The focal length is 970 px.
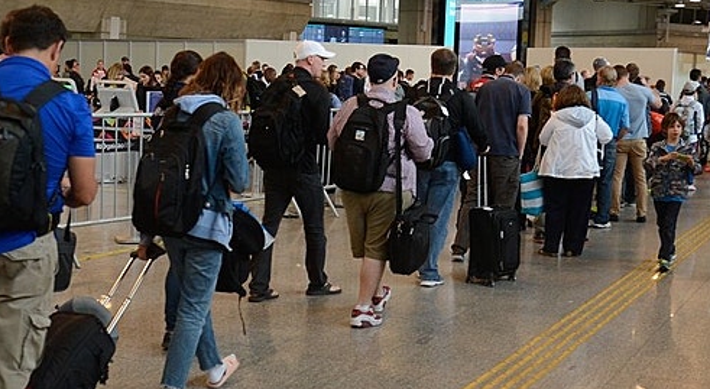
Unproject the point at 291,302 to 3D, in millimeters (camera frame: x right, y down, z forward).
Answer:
(-457, 774, 6989)

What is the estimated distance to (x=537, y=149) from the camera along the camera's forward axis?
10336mm

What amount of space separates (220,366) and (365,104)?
1.94 m

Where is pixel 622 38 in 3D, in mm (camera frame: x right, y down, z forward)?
(13572, -7948, 49928)

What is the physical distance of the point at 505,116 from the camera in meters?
8.39

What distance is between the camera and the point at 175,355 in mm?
4500

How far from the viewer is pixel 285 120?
6544mm

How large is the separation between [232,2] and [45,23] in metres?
28.7

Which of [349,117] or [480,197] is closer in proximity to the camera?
[349,117]

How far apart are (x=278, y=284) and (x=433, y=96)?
1.88m

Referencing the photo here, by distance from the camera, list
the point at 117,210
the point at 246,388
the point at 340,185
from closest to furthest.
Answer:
1. the point at 246,388
2. the point at 340,185
3. the point at 117,210

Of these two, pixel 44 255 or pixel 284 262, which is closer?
pixel 44 255

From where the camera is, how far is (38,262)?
3250 millimetres

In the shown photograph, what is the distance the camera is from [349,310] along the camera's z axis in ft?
22.4

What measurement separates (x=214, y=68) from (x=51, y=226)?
1508 mm

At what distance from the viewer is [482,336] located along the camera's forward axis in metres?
6.31

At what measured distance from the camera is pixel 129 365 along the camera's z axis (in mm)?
5322

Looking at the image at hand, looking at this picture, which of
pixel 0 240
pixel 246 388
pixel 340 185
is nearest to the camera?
pixel 0 240

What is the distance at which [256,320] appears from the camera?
6.44 meters

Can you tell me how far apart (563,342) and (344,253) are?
122 inches

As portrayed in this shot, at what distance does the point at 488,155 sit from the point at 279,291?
242 centimetres

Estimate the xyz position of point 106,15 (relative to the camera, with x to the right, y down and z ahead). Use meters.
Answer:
(-7.31, -5.27, 28.16)
